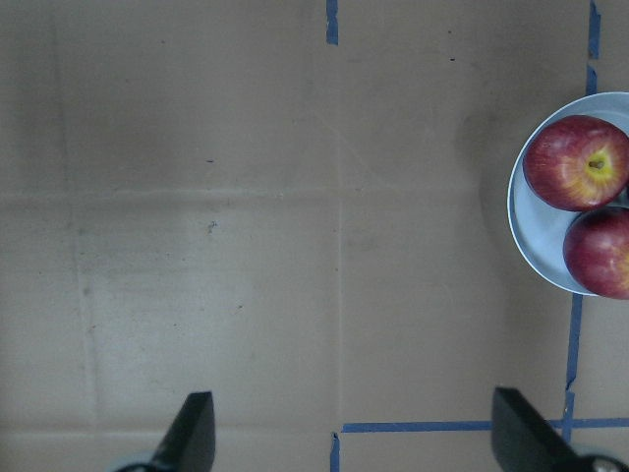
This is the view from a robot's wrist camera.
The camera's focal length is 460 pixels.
[INFO] point <243, 58> to point <141, 170> dist (millimeters): 139
[INFO] point <173, 318> camera depth (millimeters): 446
[INFO] camera-to-point <601, 37> distance (millimeters): 408
[INFO] point <281, 209> depth (millimeters): 430
